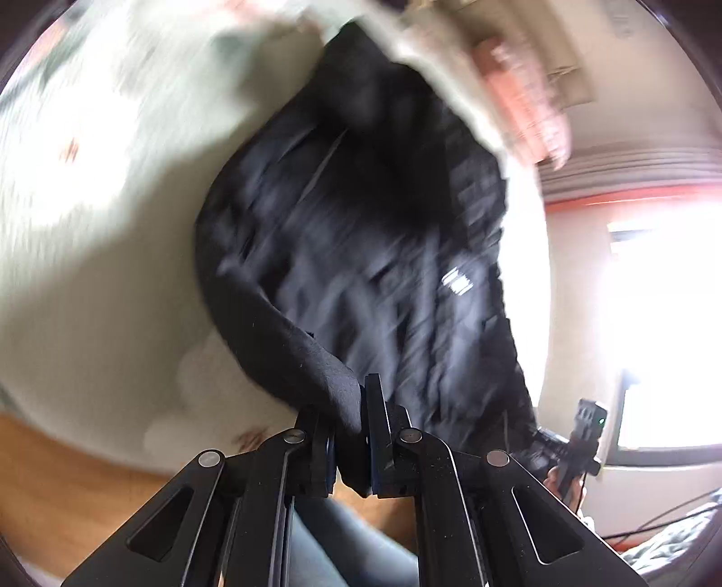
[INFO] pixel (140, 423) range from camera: 5.8in
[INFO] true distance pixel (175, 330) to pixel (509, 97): 56.0in
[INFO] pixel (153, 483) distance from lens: 5.8in
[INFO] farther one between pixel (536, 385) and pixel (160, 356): pixel (536, 385)
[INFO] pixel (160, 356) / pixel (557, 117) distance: 63.2in
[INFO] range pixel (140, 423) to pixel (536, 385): 43.9in
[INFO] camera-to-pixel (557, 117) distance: 32.5in
